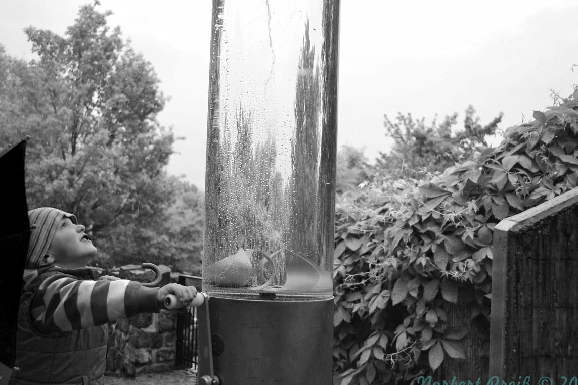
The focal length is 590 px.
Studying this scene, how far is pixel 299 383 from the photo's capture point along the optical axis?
5.80 feet

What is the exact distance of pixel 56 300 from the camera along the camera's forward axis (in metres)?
2.03

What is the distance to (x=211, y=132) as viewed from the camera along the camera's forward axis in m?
2.04

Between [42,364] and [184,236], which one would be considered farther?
[184,236]

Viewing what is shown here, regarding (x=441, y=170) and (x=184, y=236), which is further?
(x=184, y=236)

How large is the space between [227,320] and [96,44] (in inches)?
1045

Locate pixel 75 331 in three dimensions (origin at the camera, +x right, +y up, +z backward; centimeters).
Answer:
(-79, -51, -218)

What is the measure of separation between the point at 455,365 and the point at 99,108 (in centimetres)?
2504

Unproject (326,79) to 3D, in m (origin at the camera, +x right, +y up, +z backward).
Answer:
(0.13, 0.39, -2.06)

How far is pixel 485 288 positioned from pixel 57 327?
204 cm

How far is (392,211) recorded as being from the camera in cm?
359

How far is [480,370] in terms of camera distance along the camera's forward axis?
3033 mm

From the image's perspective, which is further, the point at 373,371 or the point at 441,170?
the point at 441,170

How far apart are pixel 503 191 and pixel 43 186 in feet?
71.5

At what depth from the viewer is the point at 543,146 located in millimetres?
3071

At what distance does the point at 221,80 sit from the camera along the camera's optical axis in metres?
2.03

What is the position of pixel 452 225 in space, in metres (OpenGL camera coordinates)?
(0.87, -0.18, -3.16)

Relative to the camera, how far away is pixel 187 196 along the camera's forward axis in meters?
42.1

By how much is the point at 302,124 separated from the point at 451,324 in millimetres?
1641

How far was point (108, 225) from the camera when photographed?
81.9 ft

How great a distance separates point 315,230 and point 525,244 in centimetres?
91

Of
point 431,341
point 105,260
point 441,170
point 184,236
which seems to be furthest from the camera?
point 184,236

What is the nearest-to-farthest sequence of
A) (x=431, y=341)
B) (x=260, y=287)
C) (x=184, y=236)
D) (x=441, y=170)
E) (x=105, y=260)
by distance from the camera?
1. (x=260, y=287)
2. (x=431, y=341)
3. (x=441, y=170)
4. (x=105, y=260)
5. (x=184, y=236)
